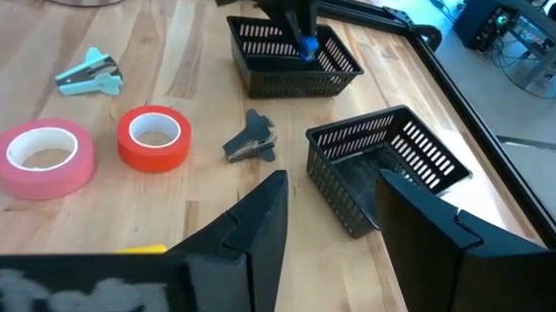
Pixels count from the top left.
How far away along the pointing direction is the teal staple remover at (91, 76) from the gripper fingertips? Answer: 21.6cm
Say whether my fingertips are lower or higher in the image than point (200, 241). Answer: higher
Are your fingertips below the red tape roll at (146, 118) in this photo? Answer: yes
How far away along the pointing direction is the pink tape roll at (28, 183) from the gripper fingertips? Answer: 10.0cm
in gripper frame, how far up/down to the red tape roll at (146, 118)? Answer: 3.5cm down
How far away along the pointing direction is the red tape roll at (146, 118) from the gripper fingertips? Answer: 18.5cm
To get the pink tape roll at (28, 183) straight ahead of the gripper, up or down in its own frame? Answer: down
